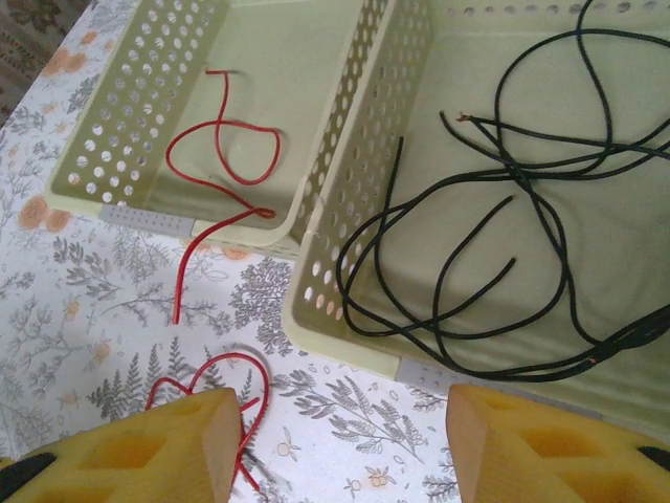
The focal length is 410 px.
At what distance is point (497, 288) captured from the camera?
0.257 metres

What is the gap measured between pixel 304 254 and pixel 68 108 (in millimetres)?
422

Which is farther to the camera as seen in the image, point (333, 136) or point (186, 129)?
point (186, 129)

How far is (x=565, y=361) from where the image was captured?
23.0cm

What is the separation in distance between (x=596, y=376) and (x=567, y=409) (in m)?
0.090

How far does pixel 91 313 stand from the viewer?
353 mm

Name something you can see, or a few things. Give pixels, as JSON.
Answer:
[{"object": "black cable", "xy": [544, 225]}]

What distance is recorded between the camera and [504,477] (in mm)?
64

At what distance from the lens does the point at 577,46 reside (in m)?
0.298

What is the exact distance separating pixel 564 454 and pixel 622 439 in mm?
10

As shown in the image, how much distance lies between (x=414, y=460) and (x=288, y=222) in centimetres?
15.9

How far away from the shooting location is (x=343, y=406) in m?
0.265

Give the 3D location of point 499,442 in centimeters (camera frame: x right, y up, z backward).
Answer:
(2.6, -3.1, -6.6)

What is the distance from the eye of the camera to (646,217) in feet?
0.804

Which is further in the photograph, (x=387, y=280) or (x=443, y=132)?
(x=443, y=132)

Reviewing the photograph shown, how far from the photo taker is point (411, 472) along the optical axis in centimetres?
24.0

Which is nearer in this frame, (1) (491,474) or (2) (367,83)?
(1) (491,474)

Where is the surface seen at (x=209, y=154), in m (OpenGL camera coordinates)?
(-0.116, 0.088, -0.370)
